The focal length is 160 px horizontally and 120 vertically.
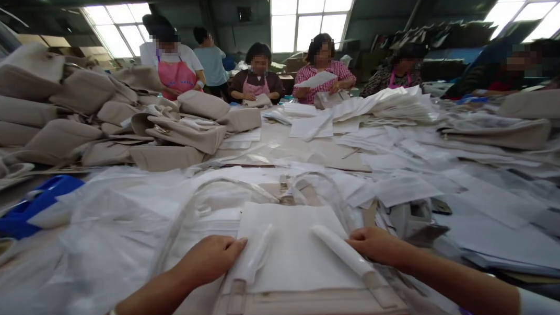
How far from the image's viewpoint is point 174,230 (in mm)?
351

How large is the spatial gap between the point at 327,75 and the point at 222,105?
0.85 metres

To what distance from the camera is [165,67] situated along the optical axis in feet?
4.32

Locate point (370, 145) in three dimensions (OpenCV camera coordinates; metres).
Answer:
(0.429, -0.073, 0.806)

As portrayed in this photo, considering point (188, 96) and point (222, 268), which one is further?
point (188, 96)

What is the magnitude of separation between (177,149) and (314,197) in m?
0.53

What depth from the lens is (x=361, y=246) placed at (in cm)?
28.1

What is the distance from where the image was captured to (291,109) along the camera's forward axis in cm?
114.3

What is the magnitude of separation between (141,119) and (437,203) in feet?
3.39

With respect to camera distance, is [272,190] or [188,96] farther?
[188,96]

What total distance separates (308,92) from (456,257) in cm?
159.1

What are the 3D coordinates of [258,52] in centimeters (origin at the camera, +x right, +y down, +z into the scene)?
(-18.2, -116.9, 142.4)

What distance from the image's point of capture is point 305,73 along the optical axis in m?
1.49

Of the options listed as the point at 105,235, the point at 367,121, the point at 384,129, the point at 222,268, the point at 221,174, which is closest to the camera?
the point at 222,268

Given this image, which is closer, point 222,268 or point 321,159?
point 222,268

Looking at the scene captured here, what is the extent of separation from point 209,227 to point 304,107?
1.11 metres

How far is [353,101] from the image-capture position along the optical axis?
1.01 m

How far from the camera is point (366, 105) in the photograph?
0.93 m

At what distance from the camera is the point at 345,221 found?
0.42 meters

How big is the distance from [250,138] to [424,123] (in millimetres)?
913

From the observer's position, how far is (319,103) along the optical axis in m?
1.39

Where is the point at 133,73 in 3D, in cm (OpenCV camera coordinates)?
(-83.8, -63.3, 91.3)

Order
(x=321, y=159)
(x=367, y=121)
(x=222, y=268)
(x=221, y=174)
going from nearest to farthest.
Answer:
(x=222, y=268) → (x=221, y=174) → (x=321, y=159) → (x=367, y=121)
